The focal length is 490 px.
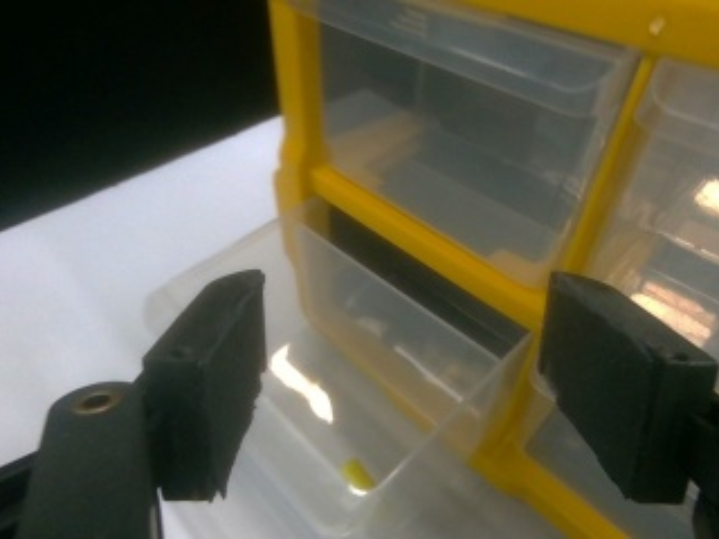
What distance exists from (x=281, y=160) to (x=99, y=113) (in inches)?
10.30

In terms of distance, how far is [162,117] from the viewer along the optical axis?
1.449 feet

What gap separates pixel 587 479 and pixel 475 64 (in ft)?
0.58

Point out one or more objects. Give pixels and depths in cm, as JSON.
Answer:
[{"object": "drawer", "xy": [378, 371], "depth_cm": 25.0}]

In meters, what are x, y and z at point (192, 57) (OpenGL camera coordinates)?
(-0.148, 0.188, -0.431)

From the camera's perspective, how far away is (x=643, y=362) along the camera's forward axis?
0.232 ft

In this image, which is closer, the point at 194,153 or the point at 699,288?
the point at 699,288

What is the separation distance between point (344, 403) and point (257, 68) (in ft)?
1.18

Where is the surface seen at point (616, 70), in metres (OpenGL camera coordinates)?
(0.058, 0.045, -0.110)

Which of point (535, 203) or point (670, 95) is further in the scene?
point (535, 203)

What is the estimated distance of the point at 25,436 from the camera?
0.851ft

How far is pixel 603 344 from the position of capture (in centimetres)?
8.1

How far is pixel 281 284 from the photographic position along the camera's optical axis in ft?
0.79

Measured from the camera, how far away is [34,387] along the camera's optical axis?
0.925 feet

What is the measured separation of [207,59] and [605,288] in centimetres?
44.1

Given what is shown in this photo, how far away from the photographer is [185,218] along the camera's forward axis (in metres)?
0.39

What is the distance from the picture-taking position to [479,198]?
173 mm

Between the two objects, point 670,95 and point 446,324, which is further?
point 446,324
